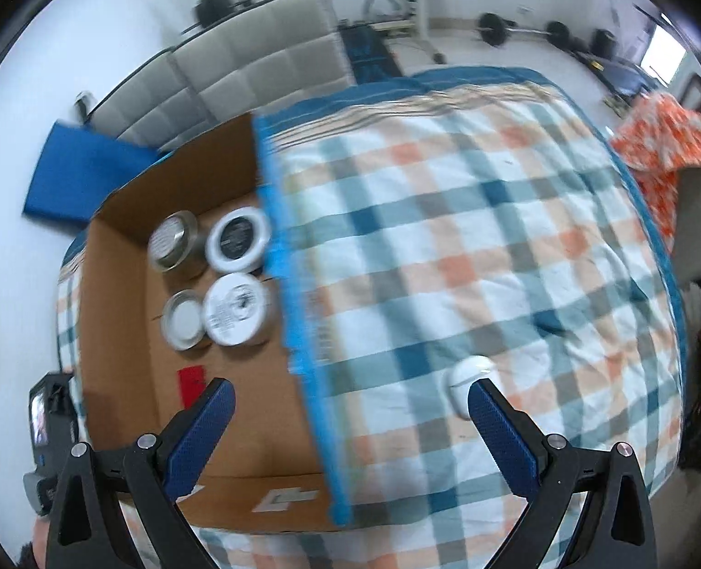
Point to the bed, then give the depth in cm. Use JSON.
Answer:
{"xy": [467, 227], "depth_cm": 26.2}

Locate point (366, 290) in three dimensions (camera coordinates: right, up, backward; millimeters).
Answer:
(15, -6, -264)

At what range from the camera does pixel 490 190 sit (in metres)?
0.265

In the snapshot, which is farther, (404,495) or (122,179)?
(122,179)

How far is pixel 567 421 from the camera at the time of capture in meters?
0.190

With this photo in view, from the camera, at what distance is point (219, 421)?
88 mm

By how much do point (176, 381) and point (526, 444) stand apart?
1.124 ft

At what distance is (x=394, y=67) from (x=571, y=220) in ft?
4.467

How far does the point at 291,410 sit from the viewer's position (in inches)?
9.61

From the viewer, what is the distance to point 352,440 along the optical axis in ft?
0.760

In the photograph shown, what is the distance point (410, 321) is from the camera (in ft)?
0.821

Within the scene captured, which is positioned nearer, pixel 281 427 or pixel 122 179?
pixel 281 427

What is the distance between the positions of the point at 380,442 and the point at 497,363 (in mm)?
129

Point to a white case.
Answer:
[467, 383]

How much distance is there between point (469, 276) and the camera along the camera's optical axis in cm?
25.1

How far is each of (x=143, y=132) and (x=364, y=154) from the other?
2.758 feet

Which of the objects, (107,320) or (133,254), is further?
(133,254)

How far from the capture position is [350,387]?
245 mm

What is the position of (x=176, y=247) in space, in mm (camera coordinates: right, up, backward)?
(-181, 41, -253)
